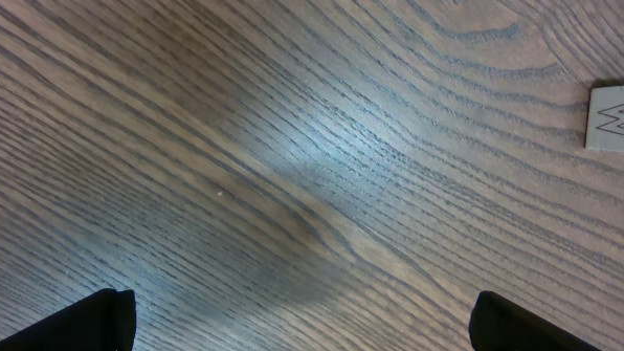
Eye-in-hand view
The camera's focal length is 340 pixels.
Give me the range from the camera to the pale cube. I need it in millimetres.
Answer:
around 164 mm
How should I move — left/right, up/down — so the gripper aims at the pale cube, in millimetres?
Answer:
154 mm to the right and 31 mm up
